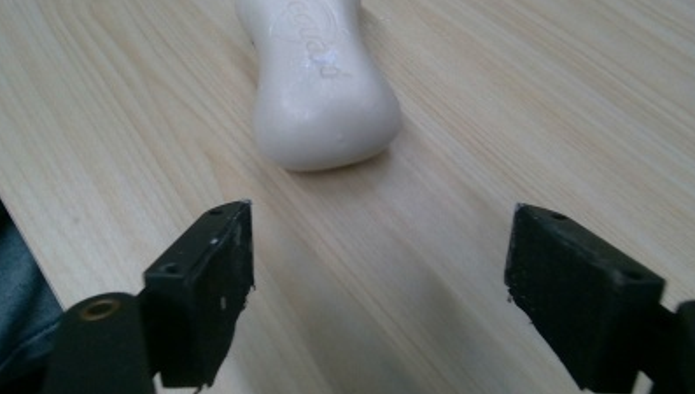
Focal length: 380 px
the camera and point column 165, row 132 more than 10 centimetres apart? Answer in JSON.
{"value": true}
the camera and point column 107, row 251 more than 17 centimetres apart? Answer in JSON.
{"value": false}
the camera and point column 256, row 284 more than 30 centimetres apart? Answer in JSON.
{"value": false}
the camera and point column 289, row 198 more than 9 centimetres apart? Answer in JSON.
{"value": true}
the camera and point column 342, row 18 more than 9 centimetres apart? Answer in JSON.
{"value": true}
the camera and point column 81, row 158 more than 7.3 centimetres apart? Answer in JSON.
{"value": true}
